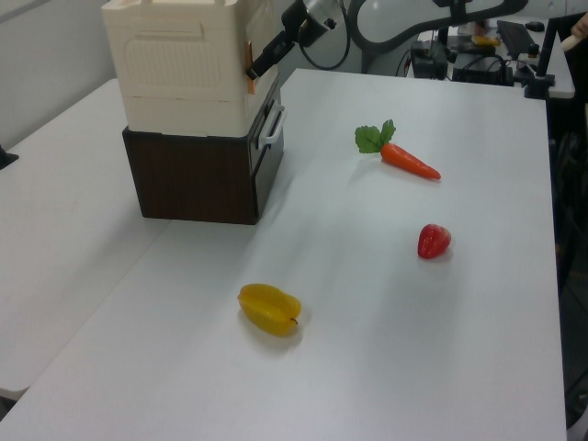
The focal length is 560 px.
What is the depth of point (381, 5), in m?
0.824
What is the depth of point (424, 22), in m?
0.826
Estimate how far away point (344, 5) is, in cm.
93.2
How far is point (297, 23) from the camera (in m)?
0.969
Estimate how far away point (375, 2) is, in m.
0.826
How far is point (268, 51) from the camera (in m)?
0.980
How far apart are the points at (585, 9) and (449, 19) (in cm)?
20.3
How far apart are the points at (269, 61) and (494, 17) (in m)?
0.380
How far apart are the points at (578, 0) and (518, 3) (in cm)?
9.0
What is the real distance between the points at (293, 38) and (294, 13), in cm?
4.1
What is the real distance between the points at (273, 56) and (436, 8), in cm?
29.7
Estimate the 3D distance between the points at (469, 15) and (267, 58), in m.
0.353
